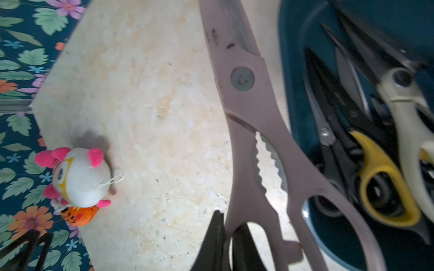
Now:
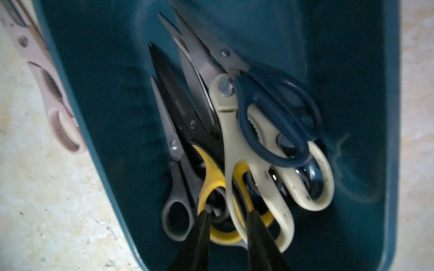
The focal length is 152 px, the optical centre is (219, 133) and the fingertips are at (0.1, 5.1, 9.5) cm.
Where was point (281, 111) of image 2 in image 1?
out of view
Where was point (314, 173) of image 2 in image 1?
out of view
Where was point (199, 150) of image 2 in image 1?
[361, 136]
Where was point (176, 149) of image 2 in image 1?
[327, 135]
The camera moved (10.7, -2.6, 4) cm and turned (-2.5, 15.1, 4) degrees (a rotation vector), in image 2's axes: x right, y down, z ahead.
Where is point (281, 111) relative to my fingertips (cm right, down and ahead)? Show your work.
Match in image 1: out of view, so can't triangulate
Estimated depth ~ 10.1 cm
Right of the camera ~ 4.1 cm
Down from the camera ~ -1.3 cm
Offset = (right, down, depth) - fingertips = (4.1, -1.3, 10.1) - (0.1, 5.1, 9.5) = (4.0, -6.4, 0.6) cm
If I closed now, would that point be between the fingertips? no
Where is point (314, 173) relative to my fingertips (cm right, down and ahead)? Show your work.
Match in image 1: out of view, so can't triangulate
Estimated depth ~ 11.7 cm
Right of the camera ~ 7.3 cm
Down from the camera ~ 2.9 cm
Offset = (right, down, depth) - fingertips = (7.3, 2.9, 11.7) - (0.1, 5.1, 9.5) = (7.2, -2.2, 2.2) cm
If I closed now, would that point be between the fingertips? no
